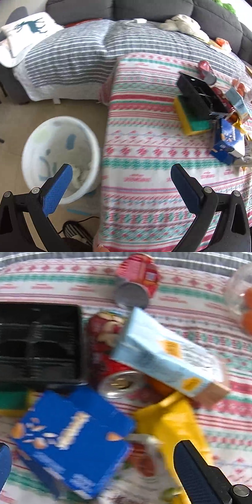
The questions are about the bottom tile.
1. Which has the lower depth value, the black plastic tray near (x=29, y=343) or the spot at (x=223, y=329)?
The black plastic tray near (x=29, y=343), I think.
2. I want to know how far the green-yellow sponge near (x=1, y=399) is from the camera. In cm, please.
Depth: 20.3 centimeters.
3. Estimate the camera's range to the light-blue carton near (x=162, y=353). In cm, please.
19.1 centimeters or so.
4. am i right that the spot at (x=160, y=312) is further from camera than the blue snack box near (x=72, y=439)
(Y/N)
Y
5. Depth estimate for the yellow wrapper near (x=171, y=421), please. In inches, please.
8.2 inches or so.
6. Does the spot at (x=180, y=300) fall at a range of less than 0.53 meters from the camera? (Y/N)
Y
